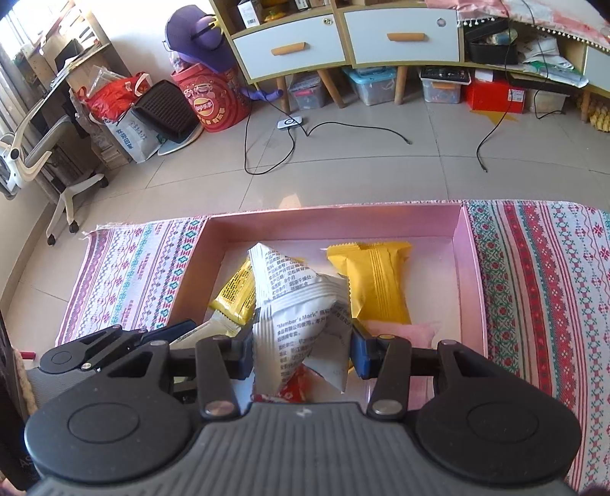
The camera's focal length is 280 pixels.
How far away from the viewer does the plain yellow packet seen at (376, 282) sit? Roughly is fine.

0.19 metres

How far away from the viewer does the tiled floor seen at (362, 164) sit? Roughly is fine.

0.80 metres

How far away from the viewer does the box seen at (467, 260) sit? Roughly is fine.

0.20 metres

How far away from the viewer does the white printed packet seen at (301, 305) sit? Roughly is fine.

0.11 metres

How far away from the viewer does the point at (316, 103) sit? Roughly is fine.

1.00 metres

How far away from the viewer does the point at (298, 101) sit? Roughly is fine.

1.00 metres

